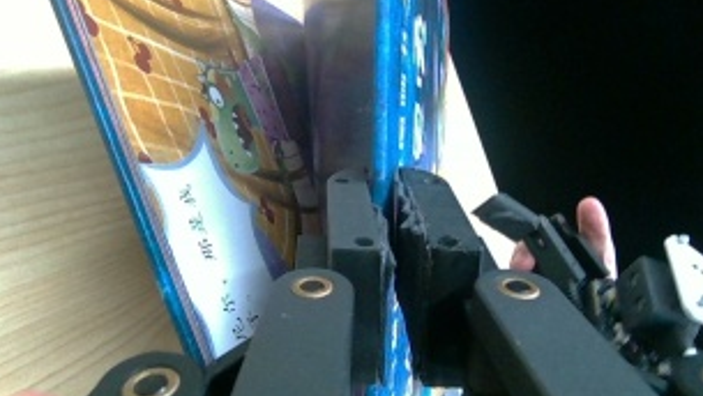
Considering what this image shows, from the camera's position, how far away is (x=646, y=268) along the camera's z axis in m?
0.307

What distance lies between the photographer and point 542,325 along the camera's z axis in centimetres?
6.5

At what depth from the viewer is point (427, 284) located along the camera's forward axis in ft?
0.268

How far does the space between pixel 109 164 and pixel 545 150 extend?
3.400 ft

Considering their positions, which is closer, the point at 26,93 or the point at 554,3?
the point at 26,93

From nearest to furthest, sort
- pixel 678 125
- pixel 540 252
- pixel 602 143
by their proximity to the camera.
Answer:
1. pixel 540 252
2. pixel 678 125
3. pixel 602 143

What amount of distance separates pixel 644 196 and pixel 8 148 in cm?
110.1

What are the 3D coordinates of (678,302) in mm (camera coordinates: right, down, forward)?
(186, 60, 288)

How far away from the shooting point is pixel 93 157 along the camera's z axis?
19.7 centimetres

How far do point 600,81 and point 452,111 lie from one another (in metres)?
0.626

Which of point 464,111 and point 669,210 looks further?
point 669,210

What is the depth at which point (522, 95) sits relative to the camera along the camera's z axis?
110.1 centimetres

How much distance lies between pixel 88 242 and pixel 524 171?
1063 mm

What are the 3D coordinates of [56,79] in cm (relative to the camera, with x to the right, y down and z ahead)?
(-11.7, -4.7, 19.3)

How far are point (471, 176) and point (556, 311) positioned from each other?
0.487 meters

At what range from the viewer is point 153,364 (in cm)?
6.3

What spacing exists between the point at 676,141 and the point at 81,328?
42.69 inches

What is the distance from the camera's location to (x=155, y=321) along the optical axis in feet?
0.658

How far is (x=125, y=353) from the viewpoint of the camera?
0.186 metres

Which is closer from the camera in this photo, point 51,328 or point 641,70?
point 51,328

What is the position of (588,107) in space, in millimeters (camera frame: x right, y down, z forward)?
(484, -186, 1037)

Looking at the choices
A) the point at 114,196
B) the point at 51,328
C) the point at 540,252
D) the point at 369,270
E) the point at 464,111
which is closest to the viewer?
the point at 369,270

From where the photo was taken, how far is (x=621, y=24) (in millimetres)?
988
